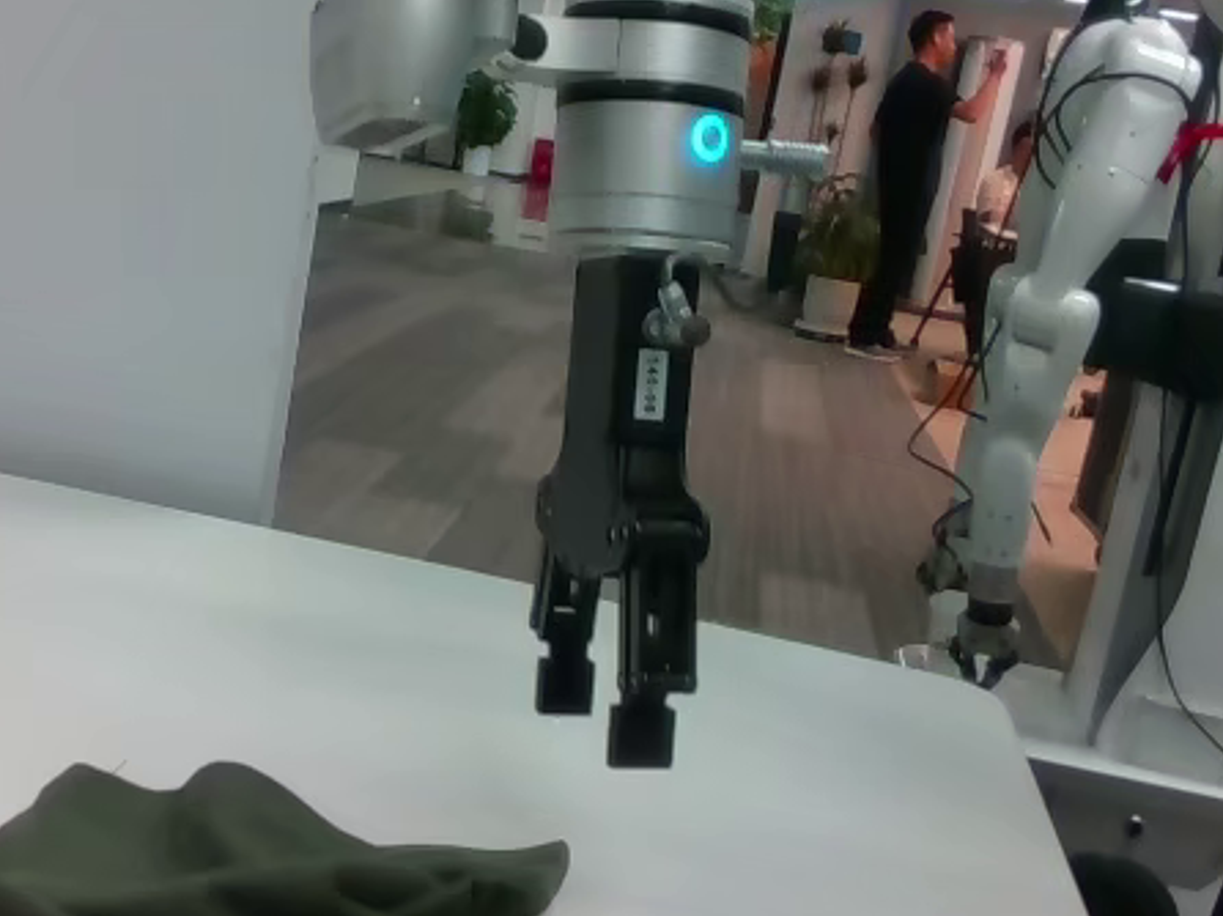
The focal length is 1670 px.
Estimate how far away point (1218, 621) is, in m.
1.915
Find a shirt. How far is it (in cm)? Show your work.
Location: (919, 100)
Edge pixels: (887, 224), (926, 67)
Apparent size = sqrt((926 - 887)^2 + (224 - 67)^2) = 162 px
Physical size ≈ 48.8 cm
Depth = focal length * physical size / apparent size = 1670 * 48.8 / 162 = 503.1 cm
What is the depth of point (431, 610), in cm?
78.7
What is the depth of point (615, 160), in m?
0.459
